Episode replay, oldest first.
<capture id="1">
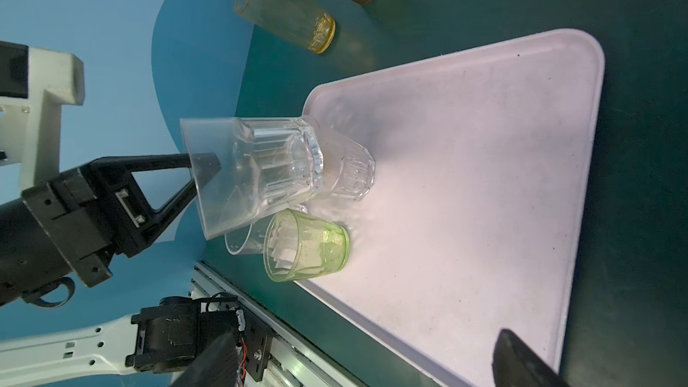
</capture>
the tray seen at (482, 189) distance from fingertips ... 7.7 inches
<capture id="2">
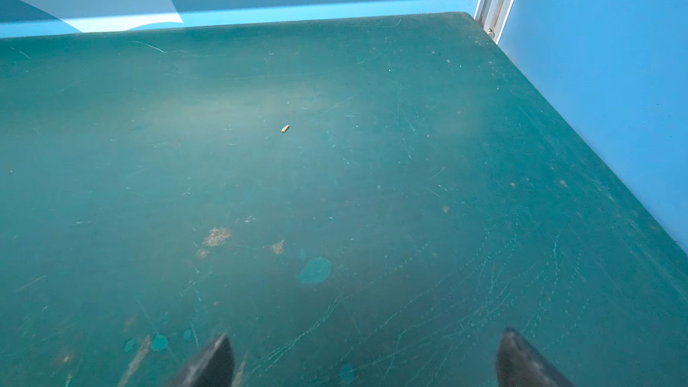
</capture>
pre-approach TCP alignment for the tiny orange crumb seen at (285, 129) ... 2.4 inches left, 0.3 inches up
